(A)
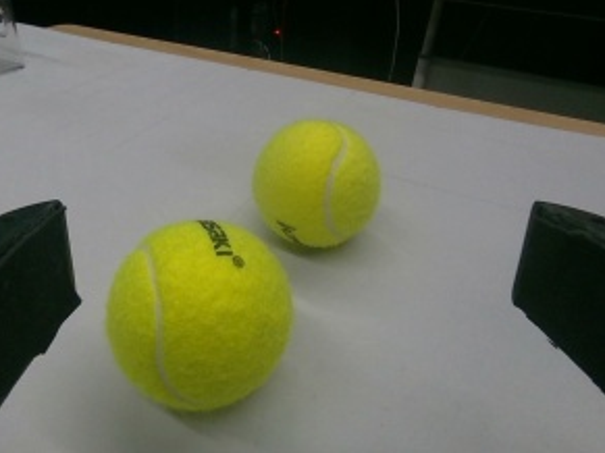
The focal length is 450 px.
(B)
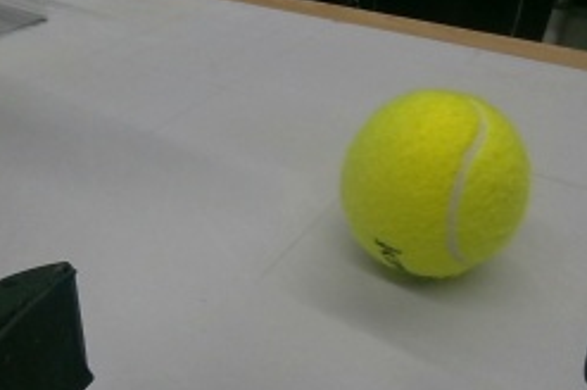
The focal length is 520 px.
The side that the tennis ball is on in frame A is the left.
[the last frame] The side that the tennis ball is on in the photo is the right.
